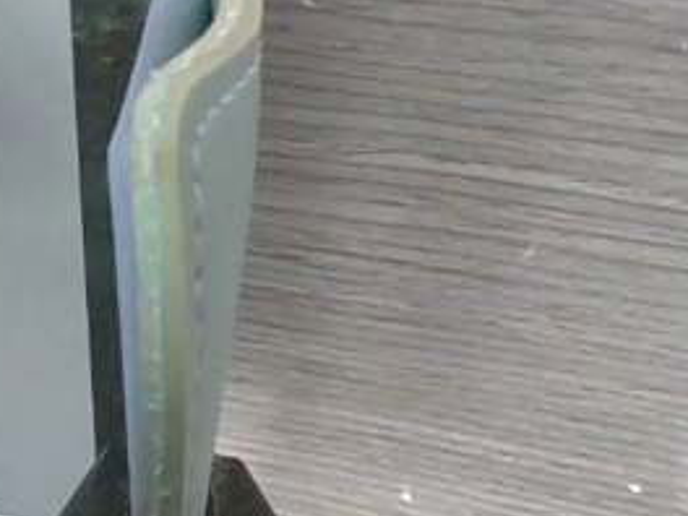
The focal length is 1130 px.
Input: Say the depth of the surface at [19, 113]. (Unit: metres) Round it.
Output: around 0.14 metres
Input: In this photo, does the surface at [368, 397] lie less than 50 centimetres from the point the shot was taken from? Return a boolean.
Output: true
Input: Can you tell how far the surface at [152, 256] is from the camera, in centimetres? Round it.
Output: around 9 centimetres
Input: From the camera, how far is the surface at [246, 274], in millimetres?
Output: around 237 millimetres
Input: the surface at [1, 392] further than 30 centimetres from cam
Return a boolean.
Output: false
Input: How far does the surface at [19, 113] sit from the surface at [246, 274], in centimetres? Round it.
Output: around 10 centimetres
